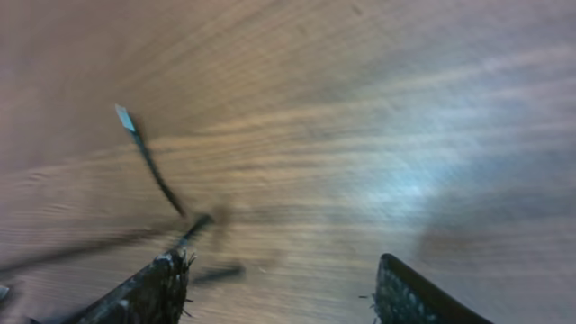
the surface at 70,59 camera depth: 37.8 cm
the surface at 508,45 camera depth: 15.9 cm
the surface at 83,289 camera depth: 30.5 cm
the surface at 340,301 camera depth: 18.4 cm
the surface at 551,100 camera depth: 14.8 cm
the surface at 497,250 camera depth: 15.0 cm
